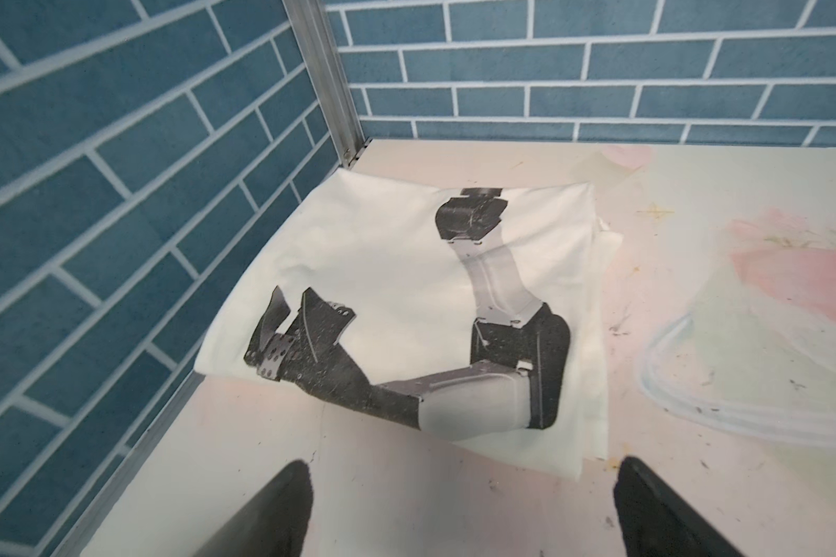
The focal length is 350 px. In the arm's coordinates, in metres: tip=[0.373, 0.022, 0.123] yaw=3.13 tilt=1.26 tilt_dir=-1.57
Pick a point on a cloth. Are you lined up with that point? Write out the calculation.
Cloth: pixel (359, 246)
Going straight down, the gripper lands at: (471, 556)
Gap right in the image: about -0.095 m
Gap up in the image: about 0.218 m
Image right, in the arm's axes = (cos(yaw), sin(yaw)) = (cos(3.13), sin(3.13)) = (-1.000, 0.012)
Image up, in the arm's axes = (-sin(yaw), cos(yaw)) = (-0.012, -1.000)
Move = gap right * image right + gap up * image up = -0.095 * (-1.000, 0.012) + 0.218 * (-0.012, -1.000) = (0.092, -0.219) m
Target = tip + move = (0.373, 0.022) + (0.092, -0.219) = (0.465, -0.197) m
Distance to move = sqrt(0.092^2 + (-0.219)^2) = 0.238 m
Lined up (within 0.02 m)? 0.238 >= 0.02, so no
